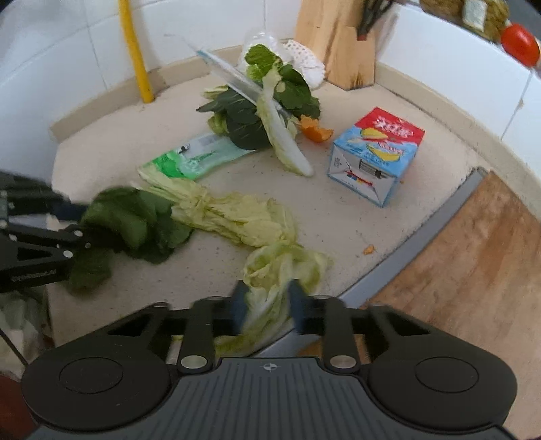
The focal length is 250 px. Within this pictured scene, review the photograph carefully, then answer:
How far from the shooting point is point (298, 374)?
52 mm

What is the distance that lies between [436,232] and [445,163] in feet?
0.423

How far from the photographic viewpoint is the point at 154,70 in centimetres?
34.0

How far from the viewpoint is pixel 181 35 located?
1.060 ft

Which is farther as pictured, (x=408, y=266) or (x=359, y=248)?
(x=359, y=248)

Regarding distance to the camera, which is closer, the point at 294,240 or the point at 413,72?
the point at 294,240

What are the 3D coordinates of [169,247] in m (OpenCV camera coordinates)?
(-0.078, 0.015, 0.184)

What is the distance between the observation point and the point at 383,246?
0.188 meters

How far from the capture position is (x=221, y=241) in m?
0.193

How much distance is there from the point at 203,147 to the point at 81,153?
0.662 ft

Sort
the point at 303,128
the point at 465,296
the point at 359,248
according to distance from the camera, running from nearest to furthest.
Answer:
the point at 465,296 → the point at 359,248 → the point at 303,128

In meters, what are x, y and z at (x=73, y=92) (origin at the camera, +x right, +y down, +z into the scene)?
(-0.330, -0.228, 0.278)

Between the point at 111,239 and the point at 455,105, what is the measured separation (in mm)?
468

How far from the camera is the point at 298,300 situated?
0.326 ft

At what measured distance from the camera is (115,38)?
0.259 meters

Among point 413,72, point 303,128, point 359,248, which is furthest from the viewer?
point 413,72

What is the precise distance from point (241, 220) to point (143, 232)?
0.074 meters

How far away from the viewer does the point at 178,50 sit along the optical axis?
1.122 feet

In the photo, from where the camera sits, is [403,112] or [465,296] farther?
[403,112]

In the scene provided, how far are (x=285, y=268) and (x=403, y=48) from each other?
42.2cm

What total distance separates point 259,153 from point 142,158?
13.7cm

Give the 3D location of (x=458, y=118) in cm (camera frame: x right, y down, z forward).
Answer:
(28.6, -16.6, 27.8)

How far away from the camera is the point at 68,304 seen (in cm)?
15.7
